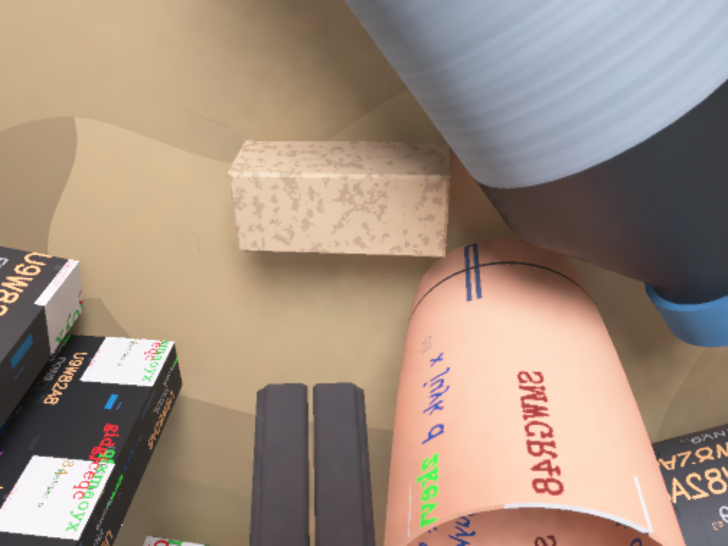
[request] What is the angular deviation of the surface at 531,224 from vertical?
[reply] 40 deg
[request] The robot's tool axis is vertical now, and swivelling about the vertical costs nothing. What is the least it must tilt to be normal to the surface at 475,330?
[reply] 88 deg
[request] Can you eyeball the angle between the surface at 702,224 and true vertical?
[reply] 60 deg
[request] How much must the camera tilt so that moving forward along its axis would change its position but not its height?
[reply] 56 deg
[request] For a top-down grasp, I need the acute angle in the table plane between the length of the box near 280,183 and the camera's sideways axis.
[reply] 1 deg
